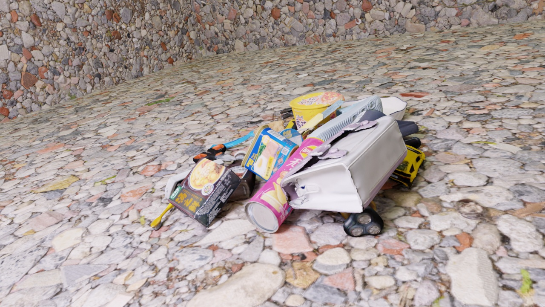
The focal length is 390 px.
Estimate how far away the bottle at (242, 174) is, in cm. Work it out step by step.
Edge pixels: (241, 151), (242, 200)
Actual size across the view ≈ 11.0 cm
Apparent size = √((242 - 241)² + (200 - 151)²) = 49 px
Distance from the camera = focal length × actual size / apparent size = 390 × 11.0 / 49 = 87.6 cm
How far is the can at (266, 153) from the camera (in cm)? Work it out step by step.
Edge pixels: (280, 133), (255, 174)
Actual size across the view ≈ 9.9 cm
Apparent size = √((280 - 255)² + (174 - 133)²) = 48 px
Distance from the camera = focal length × actual size / apparent size = 390 × 9.9 / 48 = 80.4 cm
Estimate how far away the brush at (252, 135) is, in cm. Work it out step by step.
Edge pixels: (224, 144), (292, 122)
Actual size across the view ≈ 19.5 cm
Apparent size = √((292 - 224)² + (144 - 122)²) = 71 px
Distance from the camera = focal length × actual size / apparent size = 390 × 19.5 / 71 = 107.1 cm
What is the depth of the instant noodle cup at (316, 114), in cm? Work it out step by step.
Edge pixels: (293, 116), (344, 100)
Actual size across the view ≈ 13.9 cm
Apparent size = √((344 - 293)² + (116 - 100)²) = 53 px
Distance from the camera = focal length × actual size / apparent size = 390 × 13.9 / 53 = 102.3 cm
